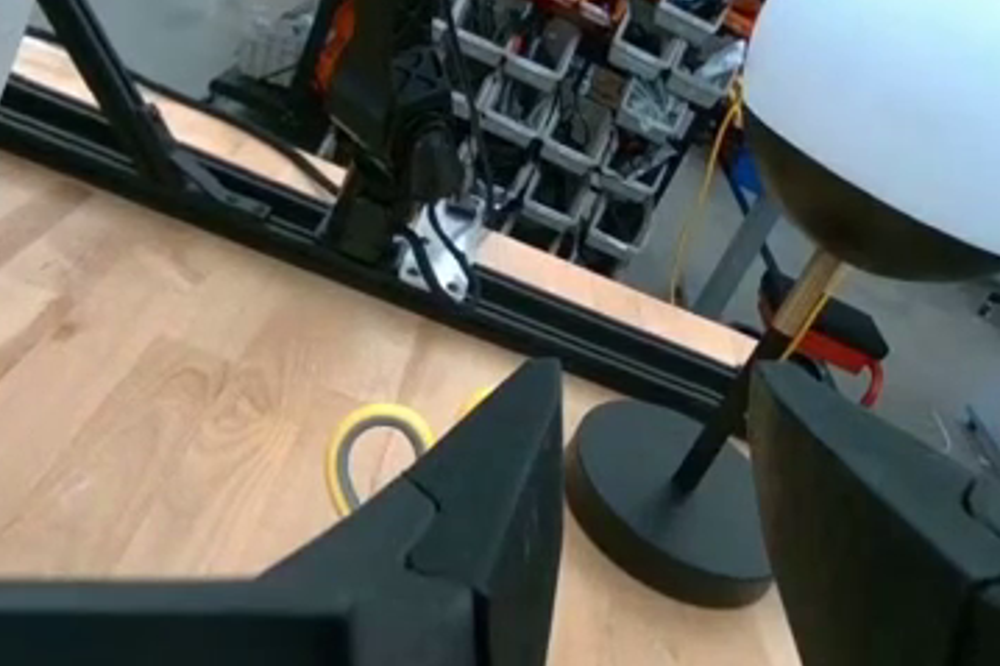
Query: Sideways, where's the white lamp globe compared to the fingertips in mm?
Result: Right 162 mm.
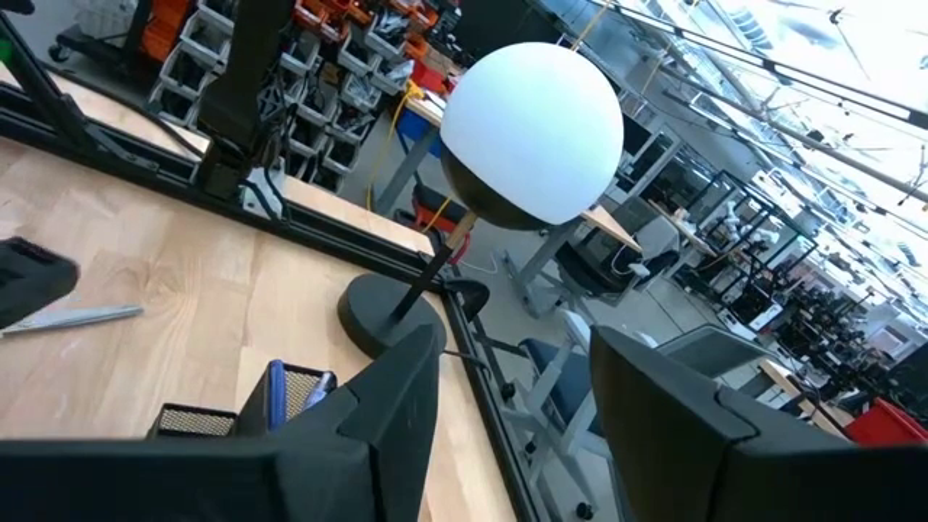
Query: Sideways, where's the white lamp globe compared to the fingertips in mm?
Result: Right 53 mm.
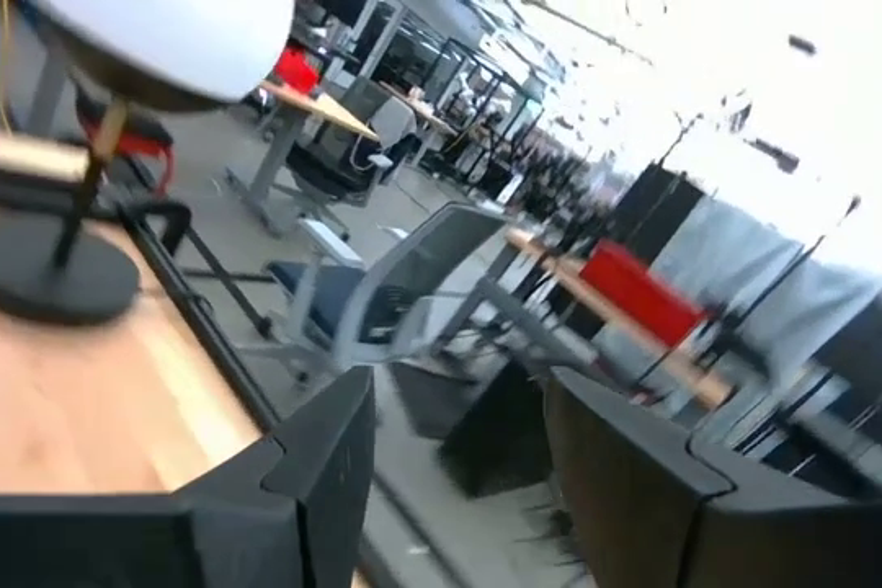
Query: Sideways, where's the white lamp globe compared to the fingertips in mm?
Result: Left 177 mm.
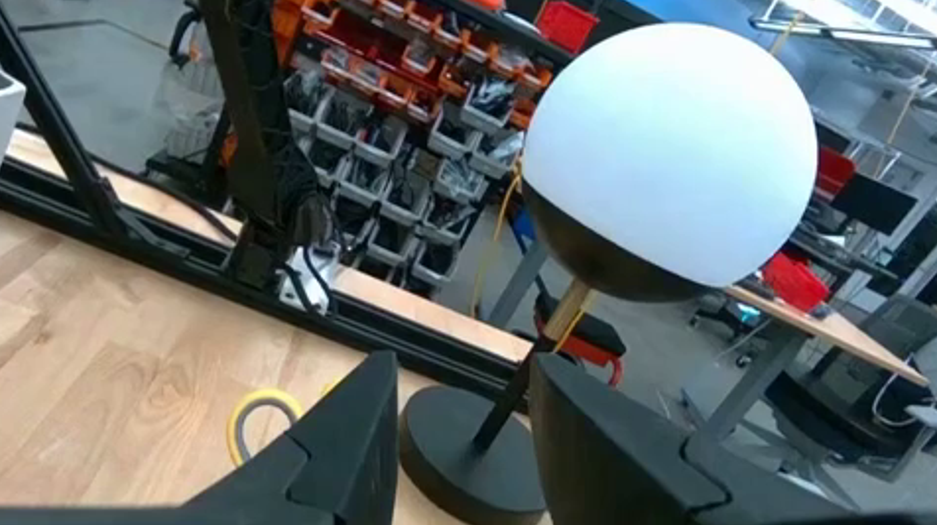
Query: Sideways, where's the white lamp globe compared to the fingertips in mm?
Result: Right 159 mm.
